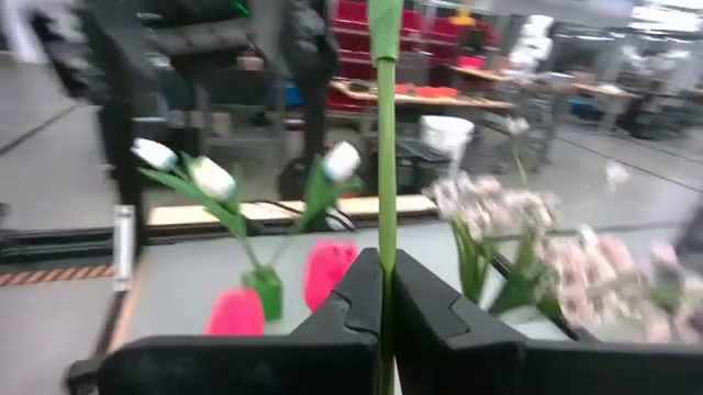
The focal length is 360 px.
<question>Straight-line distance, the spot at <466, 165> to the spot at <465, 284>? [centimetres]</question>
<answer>372</answer>
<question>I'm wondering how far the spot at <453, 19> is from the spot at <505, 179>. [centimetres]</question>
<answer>221</answer>
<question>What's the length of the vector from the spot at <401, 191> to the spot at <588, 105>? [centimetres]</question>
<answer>391</answer>
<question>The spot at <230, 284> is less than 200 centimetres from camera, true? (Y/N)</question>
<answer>Y</answer>
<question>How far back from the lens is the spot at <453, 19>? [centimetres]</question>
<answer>445</answer>
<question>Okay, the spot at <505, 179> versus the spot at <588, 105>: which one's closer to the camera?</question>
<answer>spot at <505, 179></answer>
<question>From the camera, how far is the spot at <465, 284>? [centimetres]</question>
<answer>47</answer>
